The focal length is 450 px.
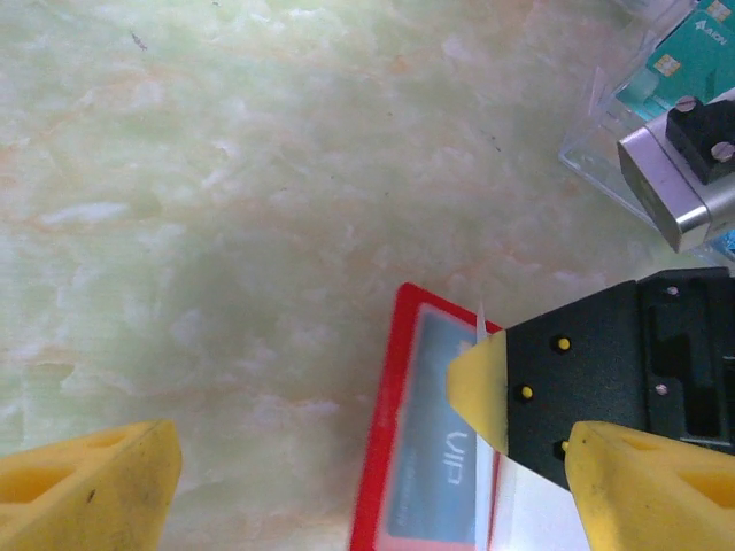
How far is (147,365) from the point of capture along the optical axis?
0.573ft

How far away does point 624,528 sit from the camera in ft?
0.247

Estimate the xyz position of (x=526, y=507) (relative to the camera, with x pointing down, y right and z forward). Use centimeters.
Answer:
(10.5, 7.2, 20.2)

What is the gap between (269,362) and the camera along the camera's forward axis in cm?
18.9

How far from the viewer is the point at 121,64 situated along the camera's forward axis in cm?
20.4

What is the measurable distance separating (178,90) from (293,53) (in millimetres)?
63

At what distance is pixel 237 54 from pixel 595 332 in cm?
20.6

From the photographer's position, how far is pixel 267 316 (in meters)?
0.194

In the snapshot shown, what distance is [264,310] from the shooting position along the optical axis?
194 mm

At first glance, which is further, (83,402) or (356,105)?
(356,105)

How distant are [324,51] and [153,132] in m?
0.100

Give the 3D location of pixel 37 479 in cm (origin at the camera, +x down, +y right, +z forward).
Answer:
(3.2, -5.2, 7.1)

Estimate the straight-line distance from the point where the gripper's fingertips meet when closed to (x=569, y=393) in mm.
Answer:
59

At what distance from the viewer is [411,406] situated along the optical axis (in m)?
0.202

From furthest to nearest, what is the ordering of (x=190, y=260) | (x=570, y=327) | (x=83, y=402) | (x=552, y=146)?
1. (x=552, y=146)
2. (x=190, y=260)
3. (x=83, y=402)
4. (x=570, y=327)

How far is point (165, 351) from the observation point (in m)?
0.178

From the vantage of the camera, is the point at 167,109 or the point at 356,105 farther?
the point at 356,105

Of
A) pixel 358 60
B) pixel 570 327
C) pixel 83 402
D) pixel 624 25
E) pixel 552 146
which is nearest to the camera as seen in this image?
pixel 570 327

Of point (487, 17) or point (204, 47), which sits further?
point (487, 17)

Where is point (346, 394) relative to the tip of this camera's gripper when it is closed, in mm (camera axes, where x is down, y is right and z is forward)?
(22, -10, 100)

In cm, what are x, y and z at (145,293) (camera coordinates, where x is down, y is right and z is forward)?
(0.7, -9.0, 18.1)

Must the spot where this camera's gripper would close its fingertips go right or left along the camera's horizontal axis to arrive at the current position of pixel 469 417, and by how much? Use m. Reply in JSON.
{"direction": "right", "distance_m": 0.032}

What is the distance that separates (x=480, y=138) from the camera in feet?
0.842

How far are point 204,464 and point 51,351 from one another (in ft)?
0.233

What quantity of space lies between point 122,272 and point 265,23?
148mm

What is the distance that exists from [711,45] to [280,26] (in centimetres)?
22.5

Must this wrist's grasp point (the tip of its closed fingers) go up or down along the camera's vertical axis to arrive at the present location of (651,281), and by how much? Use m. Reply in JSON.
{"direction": "up", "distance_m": 0.028}
